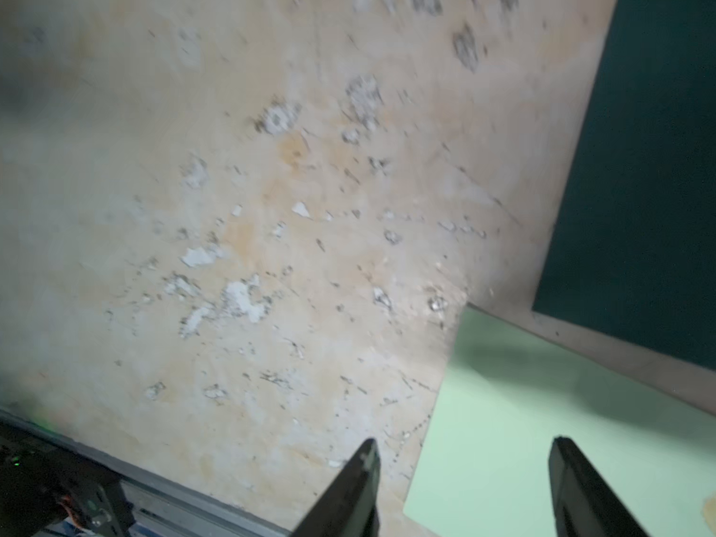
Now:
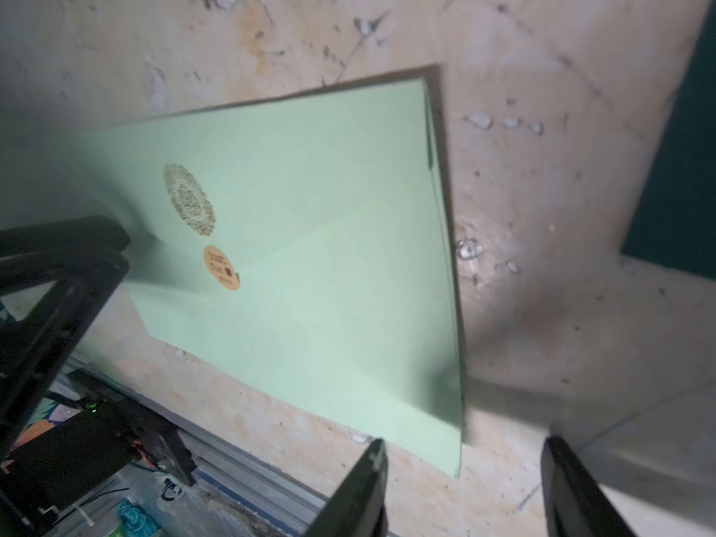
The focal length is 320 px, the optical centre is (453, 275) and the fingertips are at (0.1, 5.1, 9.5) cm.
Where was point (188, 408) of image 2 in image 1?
[142, 453]
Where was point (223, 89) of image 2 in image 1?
[258, 182]
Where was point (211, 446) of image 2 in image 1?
[163, 493]
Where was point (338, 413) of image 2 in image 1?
[319, 438]
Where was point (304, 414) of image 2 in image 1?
[282, 444]
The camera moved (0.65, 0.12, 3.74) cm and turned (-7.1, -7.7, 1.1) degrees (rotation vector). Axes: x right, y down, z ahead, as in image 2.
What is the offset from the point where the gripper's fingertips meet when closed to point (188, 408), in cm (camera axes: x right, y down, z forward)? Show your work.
Same point in image 1: (142, 453)
Lens distortion: small
Without the rotation = (142, 453) rotated by (7.1, 7.7, -1.1) degrees = (232, 394)
Shift in x = 232 - 188 = 44 px
Pixels from centre = 232 - 453 = -221 px
Depth = (focal length * move right - pixels from centre * move ahead) / shift = (320 * 0.65 - (-221) * 3.74) / 44 = (208 - (-826.54)) / 44 = 1034.54 / 44 = 23.5 cm
Right of the camera: about -19.6 cm
Down from the camera: about 9.2 cm
From the fingertips = (right, down, depth) - fingertips = (-19.6, 9.2, 23.5) - (0.1, 5.1, 9.5) = (-19.7, 4.1, 14.0) cm
Would closing now pinch that exact spot? no
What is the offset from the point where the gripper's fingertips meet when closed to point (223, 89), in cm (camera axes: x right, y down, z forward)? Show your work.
Same point in image 1: (258, 182)
Lens distortion: small
Without the rotation = (258, 182) rotated by (7.1, 7.7, -1.1) degrees = (304, 149)
Shift in x = 304 - 223 = 81 px
Pixels from centre = 304 - 453 = -149 px
Depth = (focal length * move right - pixels from centre * move ahead) / shift = (320 * 0.65 - (-149) * 3.74) / 81 = (208 - (-557.26)) / 81 = 765.26 / 81 = 9.4 cm
Right of the camera: about -6.8 cm
Down from the camera: about -5.1 cm
From the fingertips = (right, down, depth) - fingertips = (-6.8, -5.1, 9.4) - (0.1, 5.1, 9.5) = (-6.9, -10.2, -0.1) cm
Would closing now pinch that exact spot? no
